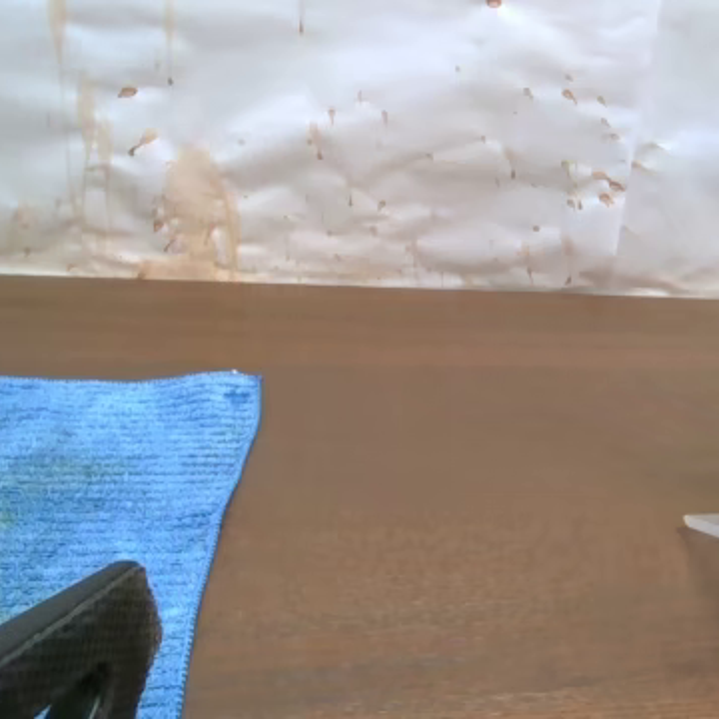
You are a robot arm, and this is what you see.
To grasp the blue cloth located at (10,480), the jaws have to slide left.
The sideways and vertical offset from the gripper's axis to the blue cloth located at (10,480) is 249 millimeters to the left and 136 millimeters down.
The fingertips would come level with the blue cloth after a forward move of 193 millimeters.
